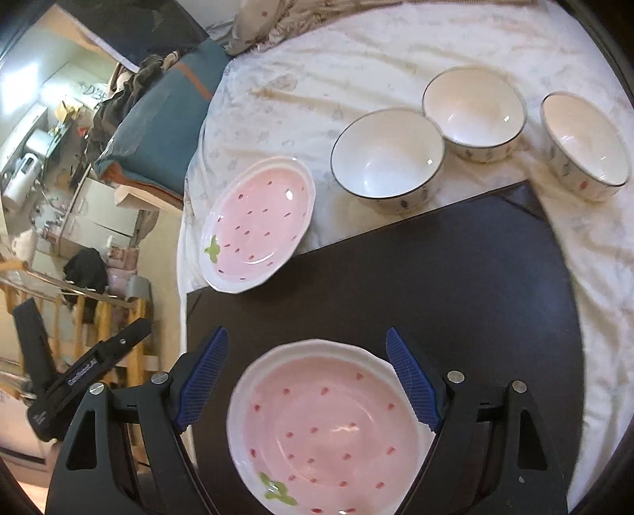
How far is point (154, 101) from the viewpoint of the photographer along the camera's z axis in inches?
15.56

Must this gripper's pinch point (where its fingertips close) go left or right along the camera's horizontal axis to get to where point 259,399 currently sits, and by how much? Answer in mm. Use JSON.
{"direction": "left", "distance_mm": 47}

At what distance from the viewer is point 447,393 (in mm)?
65

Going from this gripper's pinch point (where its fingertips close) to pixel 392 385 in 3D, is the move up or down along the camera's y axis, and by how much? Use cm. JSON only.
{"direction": "down", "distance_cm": 5.3}

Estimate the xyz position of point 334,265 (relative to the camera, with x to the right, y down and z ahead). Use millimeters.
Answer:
(27, 1, 240)

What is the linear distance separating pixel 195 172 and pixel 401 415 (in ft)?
1.692

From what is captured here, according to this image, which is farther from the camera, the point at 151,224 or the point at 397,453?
the point at 151,224

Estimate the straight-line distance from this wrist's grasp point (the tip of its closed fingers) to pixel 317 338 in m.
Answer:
0.102

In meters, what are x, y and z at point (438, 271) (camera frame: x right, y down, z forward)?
(0.110, 0.006, 0.185)

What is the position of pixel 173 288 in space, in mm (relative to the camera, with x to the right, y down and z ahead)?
(-781, 144, 1272)

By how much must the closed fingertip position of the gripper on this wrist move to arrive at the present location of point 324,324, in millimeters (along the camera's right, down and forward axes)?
(15, 20, 97)

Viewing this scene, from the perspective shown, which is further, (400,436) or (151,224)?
(151,224)

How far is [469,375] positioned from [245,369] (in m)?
0.229

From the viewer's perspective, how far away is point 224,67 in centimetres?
70.4

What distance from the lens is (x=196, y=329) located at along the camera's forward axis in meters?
0.323

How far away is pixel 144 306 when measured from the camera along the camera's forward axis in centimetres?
117.3

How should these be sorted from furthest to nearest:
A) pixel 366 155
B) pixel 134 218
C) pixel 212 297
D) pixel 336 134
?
pixel 134 218 > pixel 212 297 > pixel 336 134 > pixel 366 155

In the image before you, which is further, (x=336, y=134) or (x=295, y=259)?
(x=336, y=134)

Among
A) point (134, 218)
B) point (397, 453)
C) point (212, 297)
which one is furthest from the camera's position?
point (134, 218)

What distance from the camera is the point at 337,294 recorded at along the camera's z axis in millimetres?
229

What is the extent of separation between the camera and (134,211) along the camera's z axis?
79.41 inches

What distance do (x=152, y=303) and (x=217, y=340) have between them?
164.1 centimetres

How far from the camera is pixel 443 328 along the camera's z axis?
0.169 metres

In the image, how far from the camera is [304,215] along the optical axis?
0.894ft

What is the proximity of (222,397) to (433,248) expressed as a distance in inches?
11.42

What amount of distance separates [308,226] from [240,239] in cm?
11.6

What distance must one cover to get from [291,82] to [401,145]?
0.307m
